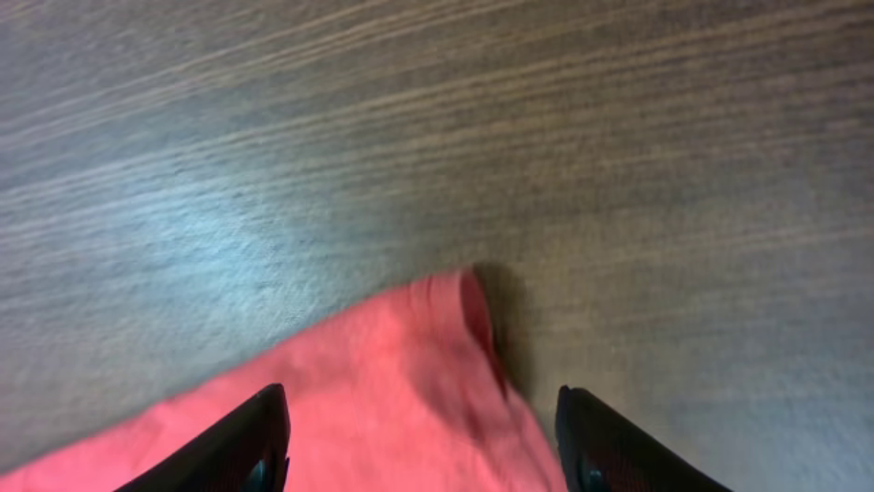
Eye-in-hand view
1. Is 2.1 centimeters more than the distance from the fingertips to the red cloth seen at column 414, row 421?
no
